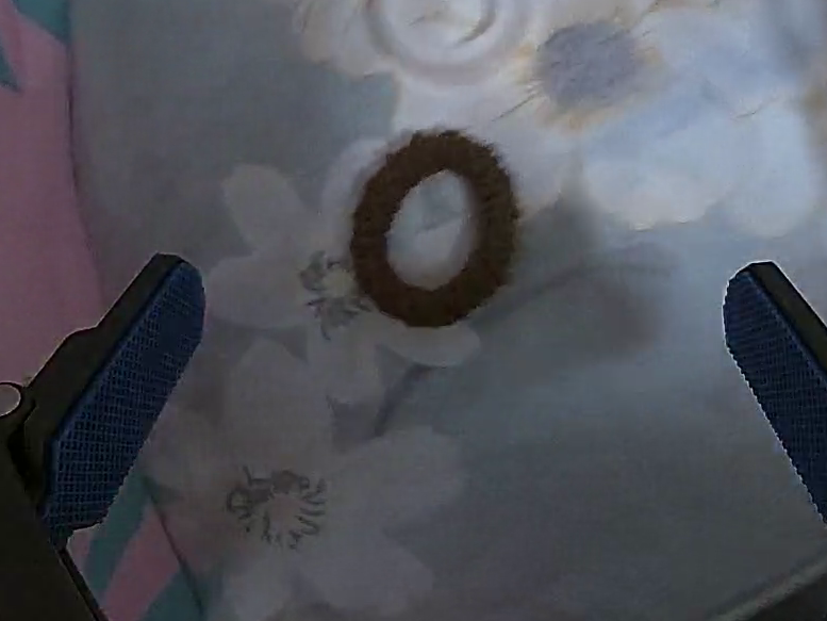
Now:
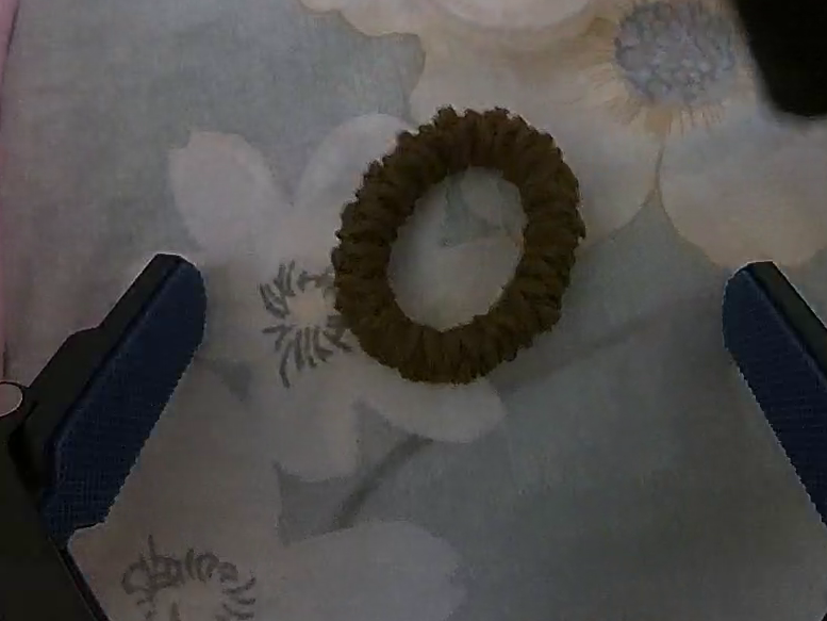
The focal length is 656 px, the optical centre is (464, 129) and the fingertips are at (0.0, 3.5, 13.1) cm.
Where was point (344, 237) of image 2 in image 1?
[356, 233]
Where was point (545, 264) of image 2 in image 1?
[497, 240]
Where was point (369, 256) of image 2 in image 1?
[374, 244]
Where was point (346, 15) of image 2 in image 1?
[336, 62]
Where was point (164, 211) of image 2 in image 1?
[223, 228]
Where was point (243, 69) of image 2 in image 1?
[264, 114]
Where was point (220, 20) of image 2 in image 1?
[240, 76]
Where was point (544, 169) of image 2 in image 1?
[490, 173]
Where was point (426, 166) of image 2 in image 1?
[406, 176]
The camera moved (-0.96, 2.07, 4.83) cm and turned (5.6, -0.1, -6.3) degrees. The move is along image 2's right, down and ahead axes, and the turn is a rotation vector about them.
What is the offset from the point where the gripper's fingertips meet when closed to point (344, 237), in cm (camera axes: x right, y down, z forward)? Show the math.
In image 1: (356, 233)
Lens distortion: small
Corrected for the turn = (356, 233) rotated by (-5.6, 0.1, 6.3) degrees = (341, 287)
Disparity in y = 287 - 237 = 50 px
Pixels from centre = 287 - 129 = 158 px
Depth = (focal length * move down - pixels from centre * move ahead) / disparity = (656 * 2.07 - 158 * 4.83) / 50 = (1357.92 - 763.14) / 50 = 594.78 / 50 = 11.9 cm
Right of the camera = (x - centre x) * depth / focal length = (344 - 464) * 11.9 / 656 = -2.2 cm
Down from the camera = (y - centre y) * depth / focal length = (237 - 129) * 11.9 / 656 = 2.0 cm
From the fingertips = (right, down, depth) - fingertips = (-2.2, 2.0, 11.9) - (0.0, 3.5, 13.1) = (-2.2, -1.5, -1.2) cm
Between the fingers? maybe
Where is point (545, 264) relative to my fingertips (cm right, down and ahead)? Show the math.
In image 1: (497, 240)
Lens distortion: small
Corrected for the turn = (497, 240) rotated by (-5.6, 0.1, 6.3) degrees = (483, 310)
Disparity in x = 483 - 545 = -62 px
Pixels from centre = 483 - 464 = 19 px
Depth = (focal length * move right - pixels from centre * move ahead) / disparity = (656 * (-0.96) - 19 * 4.83) / (-62) = (-629.76 - 91.77) / (-62) = -721.53 / (-62) = 11.6 cm
Right of the camera = (x - centre x) * depth / focal length = (545 - 464) * 11.6 / 656 = 1.4 cm
Down from the camera = (y - centre y) * depth / focal length = (264 - 129) * 11.6 / 656 = 2.4 cm
From the fingertips = (right, down, depth) - fingertips = (1.4, 2.4, 11.6) - (0.0, 3.5, 13.1) = (1.4, -1.1, -1.5) cm
Between the fingers? maybe
